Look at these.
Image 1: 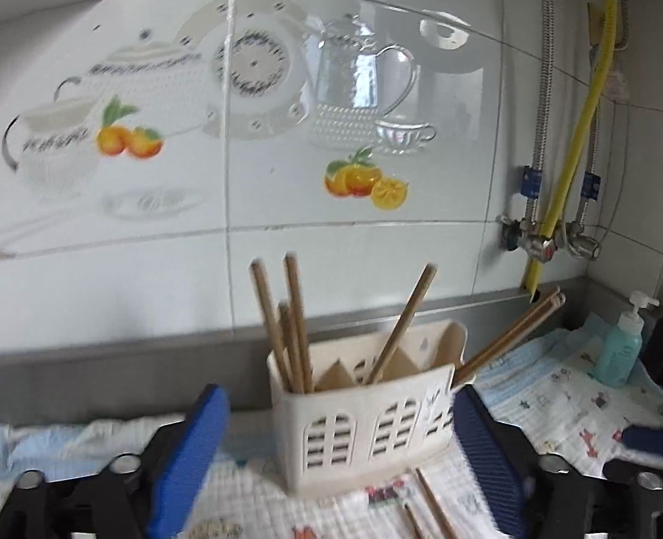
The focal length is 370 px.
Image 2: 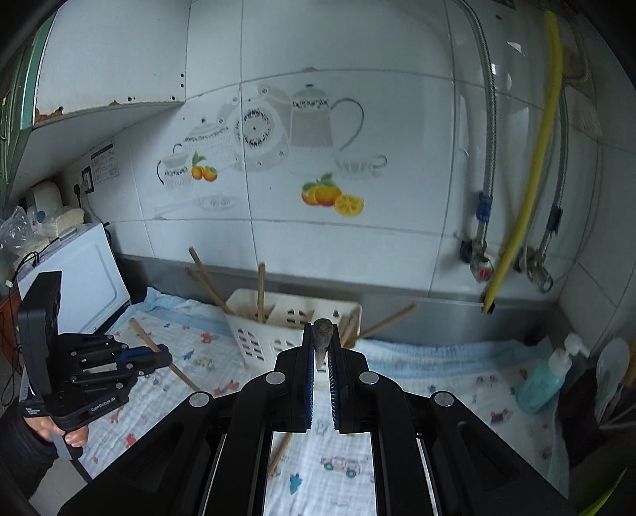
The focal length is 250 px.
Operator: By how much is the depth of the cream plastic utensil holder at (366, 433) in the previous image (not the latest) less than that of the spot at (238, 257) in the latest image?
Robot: 0.19 m
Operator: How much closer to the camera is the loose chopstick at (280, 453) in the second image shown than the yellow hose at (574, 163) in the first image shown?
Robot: 0.16 m
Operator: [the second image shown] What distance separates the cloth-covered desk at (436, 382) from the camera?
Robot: 0.36 m
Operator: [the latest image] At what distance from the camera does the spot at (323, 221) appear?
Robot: 0.39 m
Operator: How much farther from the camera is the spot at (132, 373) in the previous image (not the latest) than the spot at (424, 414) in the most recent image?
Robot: 0.27 m
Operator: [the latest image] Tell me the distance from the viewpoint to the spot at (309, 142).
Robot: 0.33 m
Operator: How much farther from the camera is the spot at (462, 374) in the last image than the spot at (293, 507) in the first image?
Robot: 0.07 m
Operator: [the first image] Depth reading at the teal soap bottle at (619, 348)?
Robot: 0.44 m
